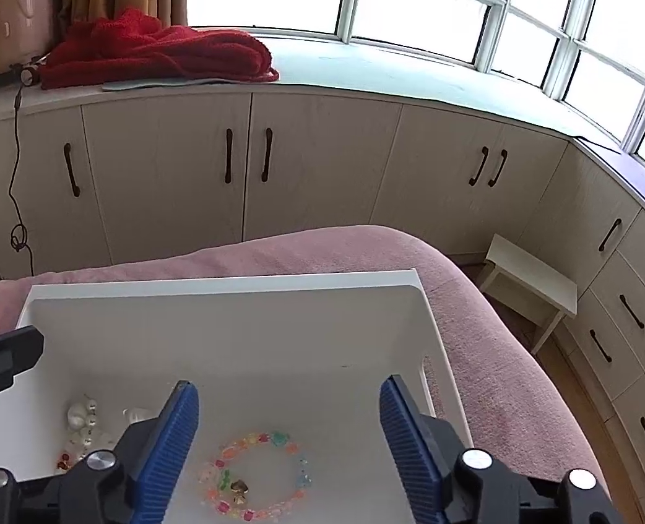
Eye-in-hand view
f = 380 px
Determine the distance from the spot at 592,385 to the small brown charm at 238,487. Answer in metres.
1.273
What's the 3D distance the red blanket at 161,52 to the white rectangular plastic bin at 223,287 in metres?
0.658
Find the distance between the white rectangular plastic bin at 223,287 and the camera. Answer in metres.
0.241
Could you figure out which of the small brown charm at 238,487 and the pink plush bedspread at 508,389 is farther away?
pink plush bedspread
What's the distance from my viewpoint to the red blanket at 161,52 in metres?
0.644
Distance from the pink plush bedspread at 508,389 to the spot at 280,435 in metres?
0.207
